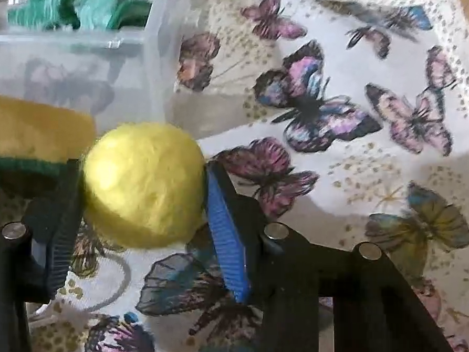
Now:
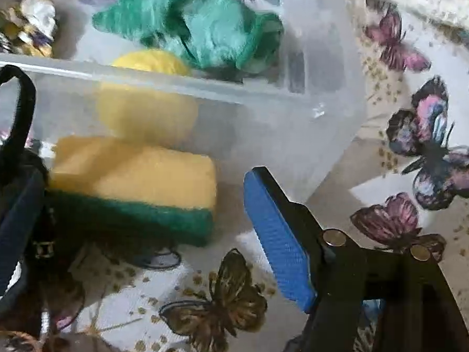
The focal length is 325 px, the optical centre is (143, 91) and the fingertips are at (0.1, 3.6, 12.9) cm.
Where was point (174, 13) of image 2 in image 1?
[67, 6]
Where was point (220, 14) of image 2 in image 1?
[100, 2]
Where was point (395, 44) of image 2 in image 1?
[270, 19]
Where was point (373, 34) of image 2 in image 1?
[249, 13]
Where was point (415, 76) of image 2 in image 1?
[289, 42]
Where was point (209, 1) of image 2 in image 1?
out of view
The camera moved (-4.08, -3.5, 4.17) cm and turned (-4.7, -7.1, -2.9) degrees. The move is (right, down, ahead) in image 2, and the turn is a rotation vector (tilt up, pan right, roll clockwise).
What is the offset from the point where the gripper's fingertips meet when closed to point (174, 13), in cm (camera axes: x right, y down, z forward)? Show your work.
In image 1: (67, 6)
Lens distortion: too large to triangulate
Depth ~ 17.5 cm
Right of the camera = (x - centre x) * depth / focal length = (174 - 143) * 17.5 / 325 = 1.7 cm
Down from the camera = (y - centre y) * depth / focal length = (13 - 91) * 17.5 / 325 = -4.2 cm
From the fingertips = (right, down, depth) - fingertips = (1.7, -4.2, 17.5) - (0.1, 3.6, 12.9) = (1.6, -7.8, 4.6) cm
Is that point where the fingertips would close? no
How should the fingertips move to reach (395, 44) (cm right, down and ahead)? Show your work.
In image 1: (270, 19)
Lens distortion: too large to triangulate
Depth ~ 16.4 cm
Right of the camera ~ 16.6 cm
Down from the camera ~ -3.0 cm
From the fingertips = (right, down, depth) - fingertips = (16.6, -3.0, 16.4) - (0.1, 3.6, 12.9) = (16.5, -6.6, 3.5) cm
Is that point where the fingertips would close? no
